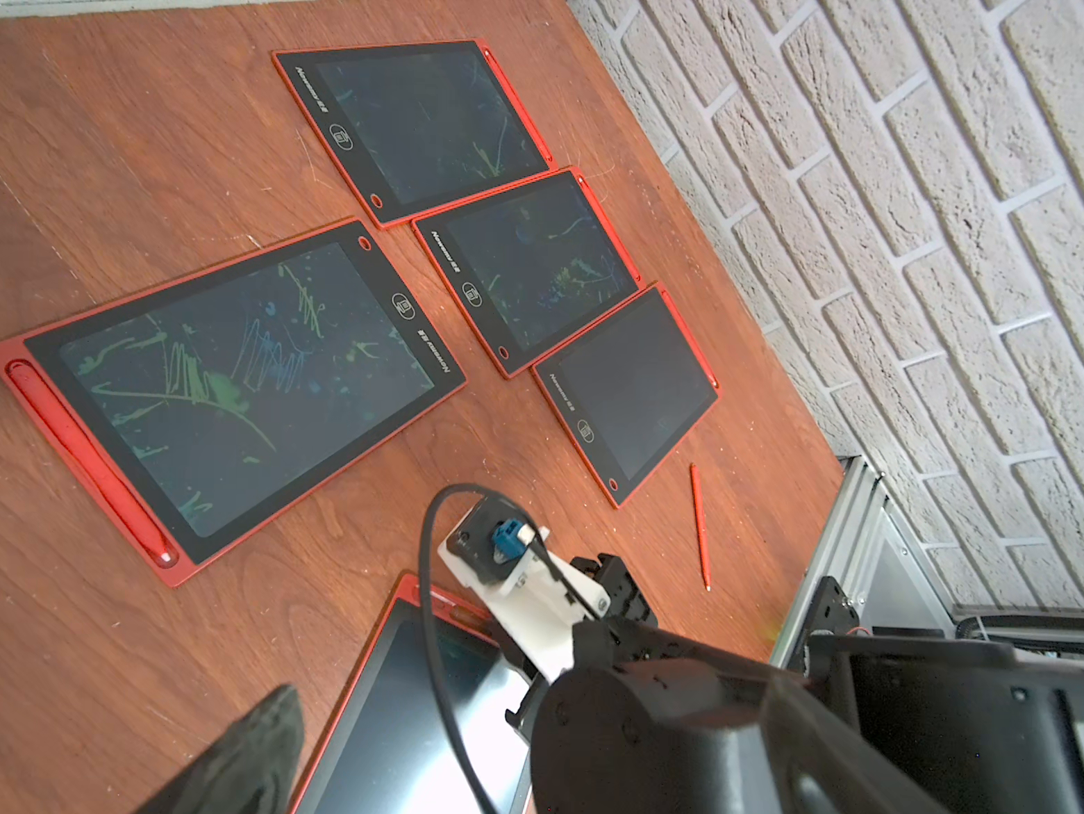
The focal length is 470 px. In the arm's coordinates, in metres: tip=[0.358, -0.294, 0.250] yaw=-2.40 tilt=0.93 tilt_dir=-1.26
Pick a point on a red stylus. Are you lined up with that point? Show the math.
Red stylus: at (701, 525)
Where the gripper would land if it went straight down: (350, 636)
Error right in the picture ~ 0.313 m
Error up in the picture ~ 0.086 m
Picture right, in the arm's axes = (cos(yaw), sin(yaw)) = (cos(-2.40), sin(-2.40)) = (-0.737, -0.675)
Picture up, in the arm's axes = (-sin(yaw), cos(yaw)) = (0.675, -0.737)
Move = error right * picture right + error up * picture up = 0.313 * (-0.737, -0.675) + 0.086 * (0.675, -0.737) = (-0.173, -0.275) m
Goal = tip + move = (0.358, -0.294) + (-0.173, -0.275) = (0.185, -0.569) m
Distance to move = sqrt((-0.173)**2 + (-0.275)**2) = 0.325 m
Lined up (within 0.02 m)? 0.325 >= 0.02, so no
